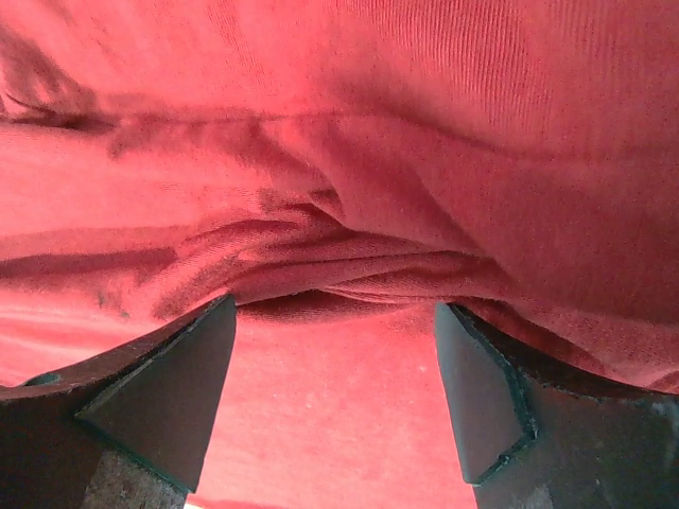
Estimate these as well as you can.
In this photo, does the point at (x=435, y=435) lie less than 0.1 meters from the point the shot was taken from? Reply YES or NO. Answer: NO.
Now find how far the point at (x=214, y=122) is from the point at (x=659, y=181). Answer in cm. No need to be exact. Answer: 12 centimeters.
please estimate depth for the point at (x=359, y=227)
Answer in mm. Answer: 126 millimeters.
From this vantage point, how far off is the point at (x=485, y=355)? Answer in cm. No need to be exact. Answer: 9 centimeters.
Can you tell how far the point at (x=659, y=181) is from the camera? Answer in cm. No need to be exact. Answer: 10 centimeters.
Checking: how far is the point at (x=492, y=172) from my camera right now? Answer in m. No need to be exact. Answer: 0.11 meters.
